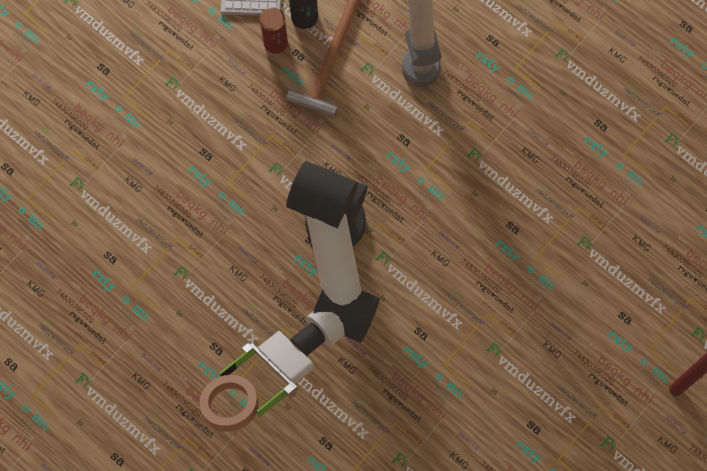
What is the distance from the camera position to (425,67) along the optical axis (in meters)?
3.292

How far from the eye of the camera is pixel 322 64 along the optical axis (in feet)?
10.999

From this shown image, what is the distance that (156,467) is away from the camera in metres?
3.145

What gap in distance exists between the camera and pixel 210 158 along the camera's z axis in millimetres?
3318

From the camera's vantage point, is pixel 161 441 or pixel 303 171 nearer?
pixel 303 171

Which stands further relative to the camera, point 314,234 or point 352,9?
point 352,9

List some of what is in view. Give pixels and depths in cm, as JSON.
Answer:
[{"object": "hammer", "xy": [326, 68], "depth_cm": 334.3}]

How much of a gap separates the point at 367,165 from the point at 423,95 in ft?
0.652

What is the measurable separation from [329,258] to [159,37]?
75.6 centimetres

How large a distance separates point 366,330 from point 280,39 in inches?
27.07

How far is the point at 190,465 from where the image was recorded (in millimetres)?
3146

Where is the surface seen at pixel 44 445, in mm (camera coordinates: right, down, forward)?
(-626, 426, 3159)

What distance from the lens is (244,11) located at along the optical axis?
11.126 ft

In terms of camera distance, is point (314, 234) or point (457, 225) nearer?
point (314, 234)

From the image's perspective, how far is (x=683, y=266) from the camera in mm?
3248

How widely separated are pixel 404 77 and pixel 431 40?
20.4 centimetres

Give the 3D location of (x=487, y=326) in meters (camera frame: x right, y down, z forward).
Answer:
(0.277, 0.188, 3.217)

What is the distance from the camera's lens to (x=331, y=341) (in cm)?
298.6
